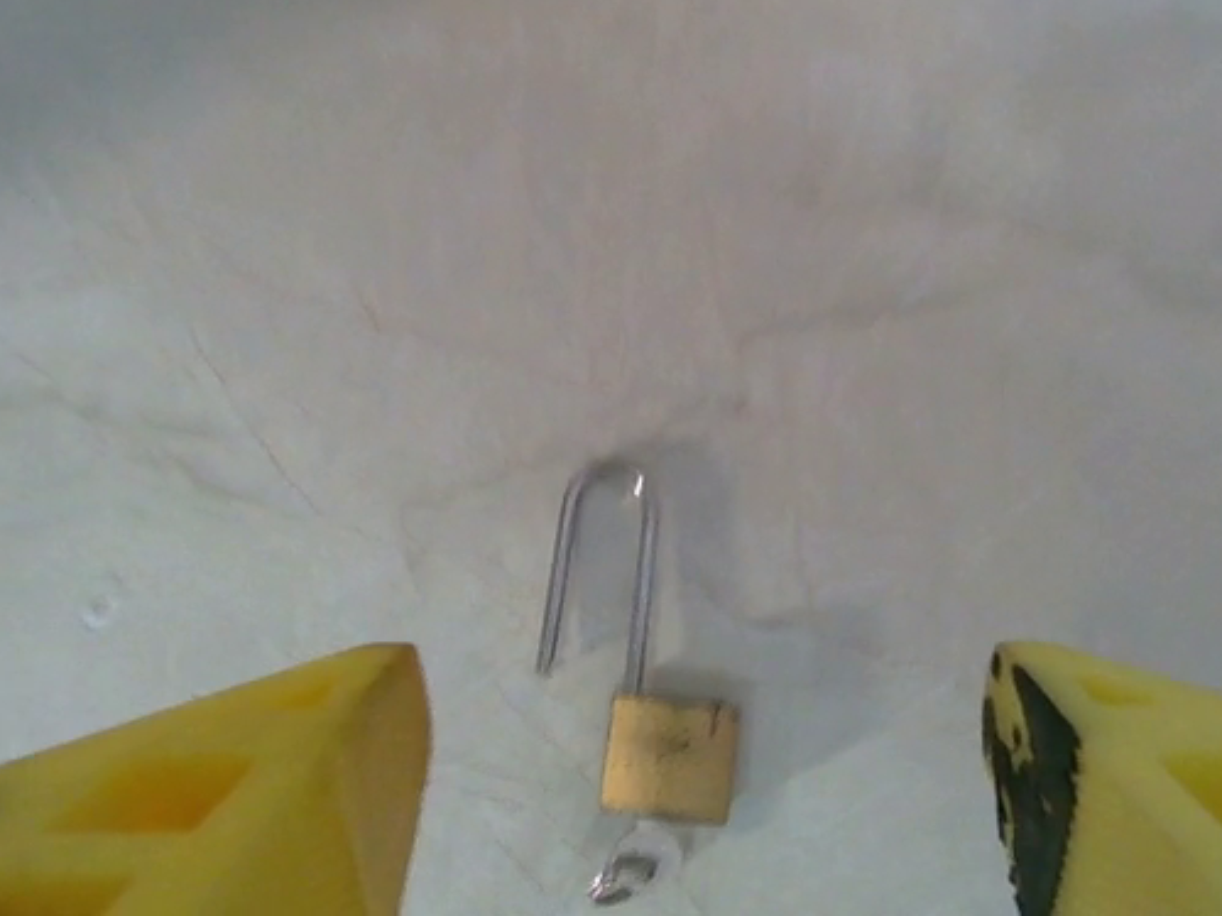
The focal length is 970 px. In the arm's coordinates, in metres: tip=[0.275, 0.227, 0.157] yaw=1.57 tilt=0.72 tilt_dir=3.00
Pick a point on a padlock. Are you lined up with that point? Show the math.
Padlock: pixel (669, 758)
Where the gripper would land if lowered vertically: (630, 626)
Error right in the image ≈ 0.008 m
Error up in the image ≈ -0.028 m
Image right, in the arm's axes = (cos(yaw), sin(yaw)) = (cos(1.57), sin(1.57)) = (0.001, 1.000)
Image up, in the arm's axes = (-sin(yaw), cos(yaw)) = (-1.000, 0.001)
Move = error right × image right + error up × image up = 0.008 × (0.001, 1.000) + (-0.028) × (-1.000, 0.001) = (0.028, 0.008) m
Goal = tip + move = (0.275, 0.227) + (0.028, 0.008) = (0.303, 0.235) m
Distance to move = √(0.028² + 0.008²) = 0.029 m
Lined up (within 0.02 m)? 0.029 ≥ 0.02, so no
